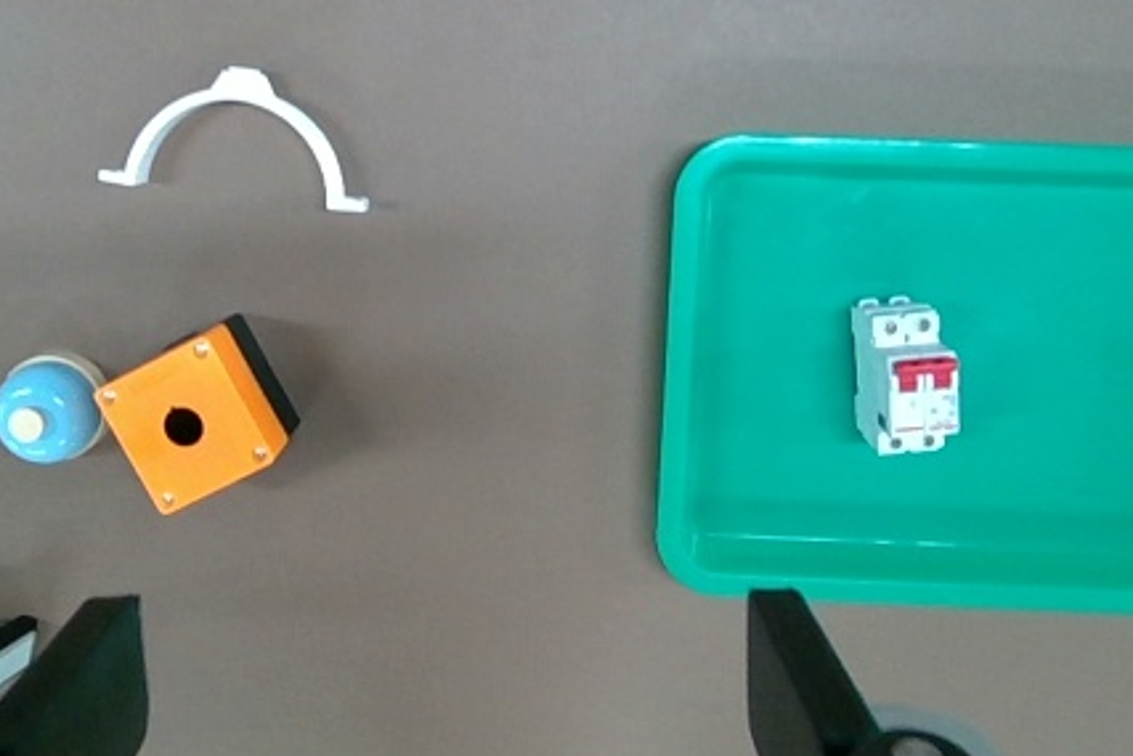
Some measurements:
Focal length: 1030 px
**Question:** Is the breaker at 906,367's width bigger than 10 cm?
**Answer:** no

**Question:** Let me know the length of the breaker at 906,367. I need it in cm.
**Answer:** Roughly 8.2 cm at its longest.

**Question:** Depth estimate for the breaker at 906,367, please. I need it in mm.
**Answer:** I'd say 519 mm.

